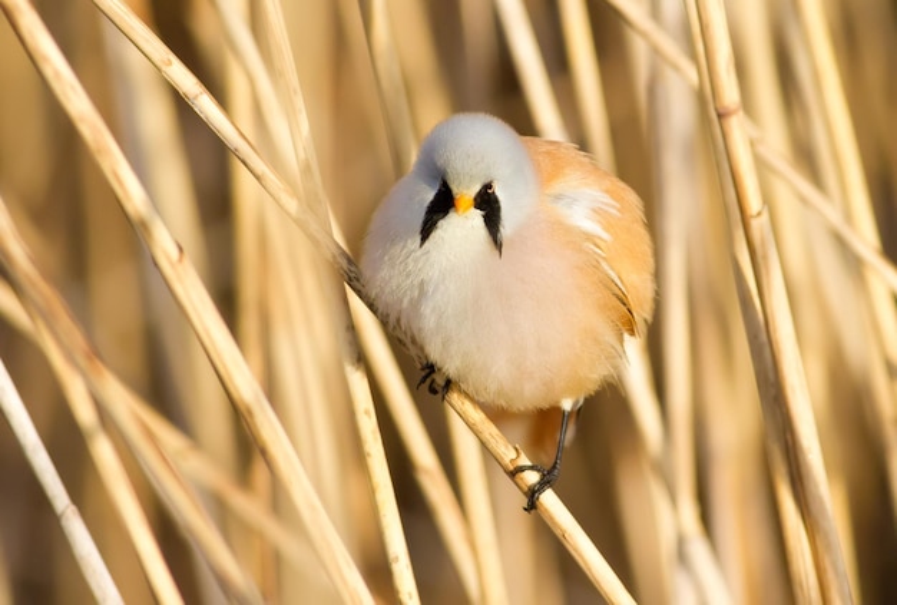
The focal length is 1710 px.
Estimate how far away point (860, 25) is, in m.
0.538
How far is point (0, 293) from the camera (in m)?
0.401
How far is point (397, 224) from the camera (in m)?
0.385
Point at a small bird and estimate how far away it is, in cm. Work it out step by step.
Position in the image: (510, 268)
Edge pixels: (433, 131), (582, 400)
Size in the image = sqrt((582 - 433)^2 + (400 - 131)^2) = 308 px
True size: about 7.0 cm
Depth = focal length * true size / size in the image = 1710 * 7.0 / 308 = 38.9 cm
